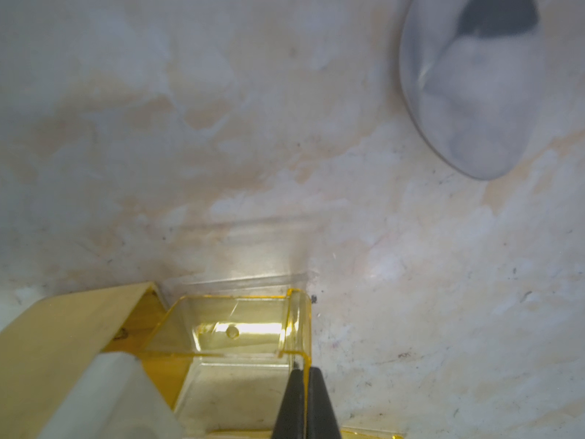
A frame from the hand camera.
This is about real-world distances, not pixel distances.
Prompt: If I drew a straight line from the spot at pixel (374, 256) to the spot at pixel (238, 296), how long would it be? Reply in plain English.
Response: ~6.3cm

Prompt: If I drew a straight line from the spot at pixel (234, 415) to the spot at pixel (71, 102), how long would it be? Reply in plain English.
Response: ~17.3cm

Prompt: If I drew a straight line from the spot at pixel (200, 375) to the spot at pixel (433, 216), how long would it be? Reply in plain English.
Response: ~14.3cm

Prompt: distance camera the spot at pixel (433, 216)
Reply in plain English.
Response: Its depth is about 9.6cm.

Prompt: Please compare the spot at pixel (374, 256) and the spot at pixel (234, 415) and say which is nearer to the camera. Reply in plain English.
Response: The spot at pixel (374, 256), it seems.

